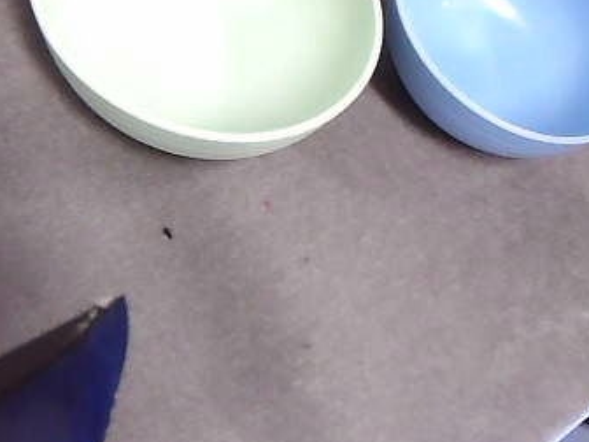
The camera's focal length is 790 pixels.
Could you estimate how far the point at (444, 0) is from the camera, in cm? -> Close to 40 cm.
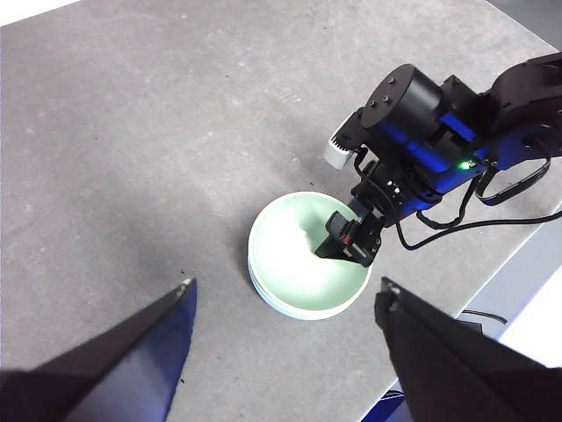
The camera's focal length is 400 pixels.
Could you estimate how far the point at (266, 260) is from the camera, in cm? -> Close to 46 cm.
